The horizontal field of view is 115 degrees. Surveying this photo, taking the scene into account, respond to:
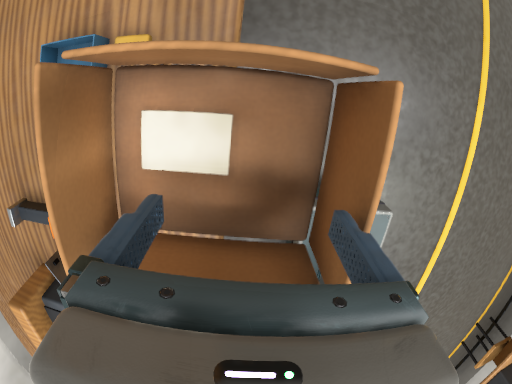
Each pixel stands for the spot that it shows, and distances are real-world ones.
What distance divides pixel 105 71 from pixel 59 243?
158 mm

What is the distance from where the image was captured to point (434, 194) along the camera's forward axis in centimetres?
133.1

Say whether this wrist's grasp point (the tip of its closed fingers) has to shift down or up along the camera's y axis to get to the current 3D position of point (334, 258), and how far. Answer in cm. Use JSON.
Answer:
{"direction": "down", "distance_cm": 4.0}

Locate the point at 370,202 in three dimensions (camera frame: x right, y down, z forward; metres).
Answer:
(0.073, 0.007, 0.153)

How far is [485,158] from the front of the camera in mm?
1253

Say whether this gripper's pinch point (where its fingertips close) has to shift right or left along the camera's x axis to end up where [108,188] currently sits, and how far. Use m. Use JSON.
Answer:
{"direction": "left", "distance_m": 0.148}

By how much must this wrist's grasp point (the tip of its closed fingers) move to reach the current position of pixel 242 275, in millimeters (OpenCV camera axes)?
(-7, 61, 62)

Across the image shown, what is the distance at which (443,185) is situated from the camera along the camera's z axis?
1.311m

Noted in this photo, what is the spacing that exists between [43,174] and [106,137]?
96 mm

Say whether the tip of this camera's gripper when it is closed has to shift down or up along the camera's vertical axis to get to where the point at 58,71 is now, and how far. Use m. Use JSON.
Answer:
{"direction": "up", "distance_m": 0.100}

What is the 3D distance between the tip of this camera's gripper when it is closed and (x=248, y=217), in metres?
0.110

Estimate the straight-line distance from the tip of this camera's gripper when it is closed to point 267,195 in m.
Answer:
0.103

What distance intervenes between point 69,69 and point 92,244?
15.6cm

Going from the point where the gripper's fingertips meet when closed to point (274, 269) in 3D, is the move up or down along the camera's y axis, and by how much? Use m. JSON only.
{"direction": "down", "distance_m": 0.059}

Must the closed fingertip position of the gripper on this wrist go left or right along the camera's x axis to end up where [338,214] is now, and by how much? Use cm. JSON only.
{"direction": "right", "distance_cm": 5.7}

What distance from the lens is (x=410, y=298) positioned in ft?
0.228

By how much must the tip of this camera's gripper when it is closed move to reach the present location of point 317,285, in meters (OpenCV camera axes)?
(0.024, 0.014, -0.088)

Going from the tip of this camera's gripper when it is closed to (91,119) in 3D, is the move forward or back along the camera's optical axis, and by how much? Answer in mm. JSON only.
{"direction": "forward", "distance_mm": 23}

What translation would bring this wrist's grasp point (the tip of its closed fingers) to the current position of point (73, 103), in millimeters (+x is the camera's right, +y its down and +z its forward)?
(-137, -84, -8)

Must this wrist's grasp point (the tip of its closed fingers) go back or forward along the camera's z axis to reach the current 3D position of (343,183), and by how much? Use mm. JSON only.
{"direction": "forward", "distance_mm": 36}
